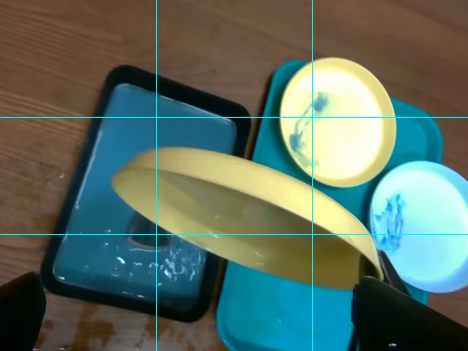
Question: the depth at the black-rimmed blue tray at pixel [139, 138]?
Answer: 40.9 centimeters

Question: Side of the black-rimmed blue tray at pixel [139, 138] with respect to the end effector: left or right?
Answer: Left

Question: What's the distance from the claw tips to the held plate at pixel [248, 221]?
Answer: 16.0 centimeters

